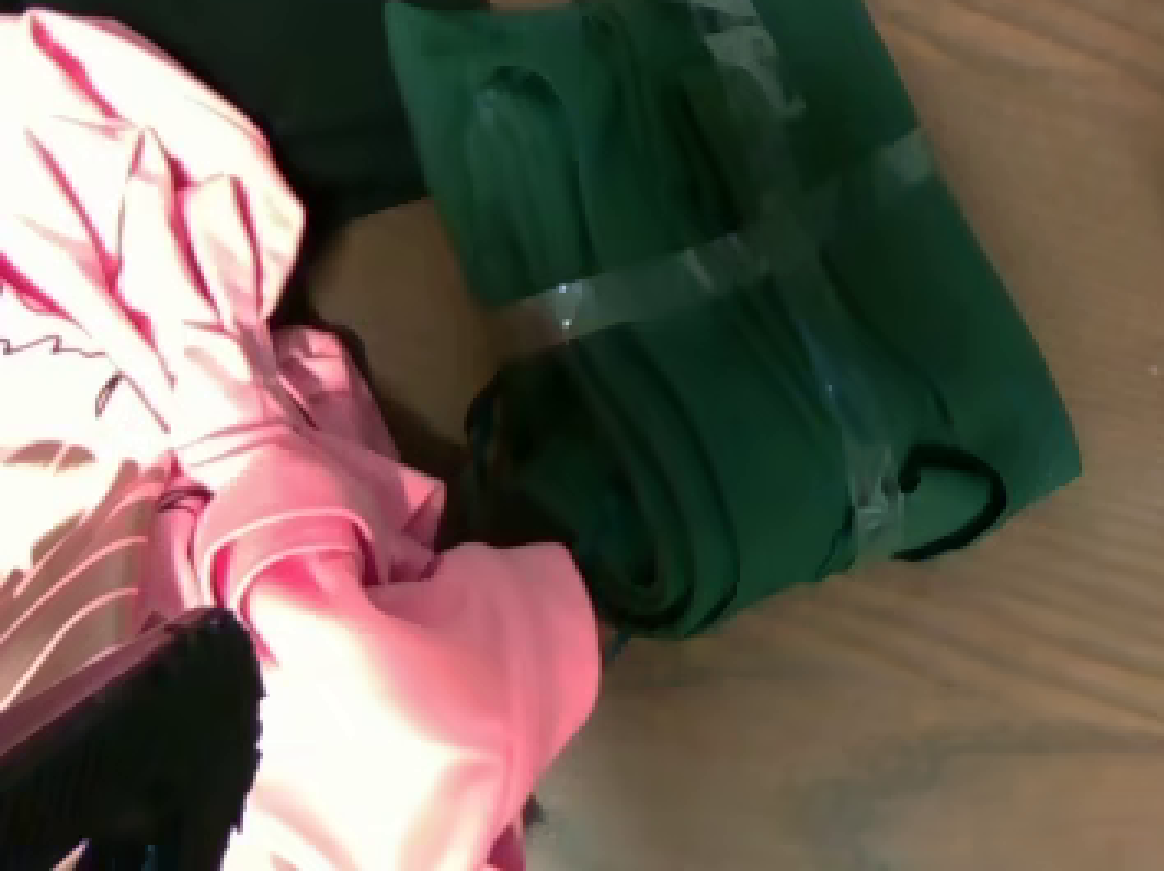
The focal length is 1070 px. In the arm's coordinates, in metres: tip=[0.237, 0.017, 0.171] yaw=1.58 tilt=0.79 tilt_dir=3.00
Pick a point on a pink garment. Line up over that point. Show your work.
Pink garment: at (24, 455)
Going straight down, the gripper lands at: (633, 647)
Error right in the image ≈ -0.130 m
Error up in the image ≈ 0.036 m
Image right, in the arm's axes = (cos(yaw), sin(yaw)) = (cos(1.58), sin(1.58)) = (-0.009, 1.000)
Image up, in the arm's axes = (-sin(yaw), cos(yaw)) = (-1.000, -0.009)
Move = error right × image right + error up × image up = -0.130 × (-0.009, 1.000) + 0.036 × (-1.000, -0.009) = (-0.035, -0.130) m
Goal = tip + move = (0.237, 0.017) + (-0.035, -0.130) = (0.202, -0.113) m
Distance to move = √((-0.035)² + (-0.130)²) = 0.135 m
Already lined up (within 0.02 m)? 0.135 ≥ 0.02, so no
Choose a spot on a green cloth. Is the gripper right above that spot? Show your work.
Green cloth: at (665, 432)
Going straight down, the gripper lands at: (633, 647)
Error right in the image ≈ 0.004 m
Error up in the image ≈ 0.045 m
Image right, in the arm's axes = (cos(yaw), sin(yaw)) = (cos(1.58), sin(1.58)) = (-0.009, 1.000)
Image up, in the arm's axes = (-sin(yaw), cos(yaw)) = (-1.000, -0.009)
Move = error right × image right + error up × image up = 0.004 × (-0.009, 1.000) + 0.045 × (-1.000, -0.009) = (-0.045, 0.004) m
Goal = tip + move = (0.237, 0.017) + (-0.045, 0.004) = (0.192, 0.021) m
Distance to move = √((-0.045)² + 0.004²) = 0.045 m
Lined up (within 0.02 m)? 0.045 ≥ 0.02, so no
